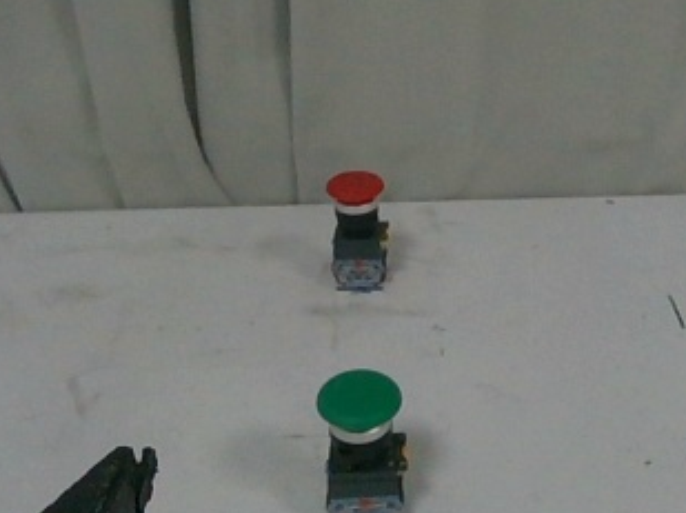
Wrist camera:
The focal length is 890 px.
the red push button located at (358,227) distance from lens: 59cm.
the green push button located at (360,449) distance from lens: 39cm.
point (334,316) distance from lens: 59cm.
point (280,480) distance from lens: 46cm.
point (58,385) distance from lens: 54cm.
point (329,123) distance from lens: 67cm.
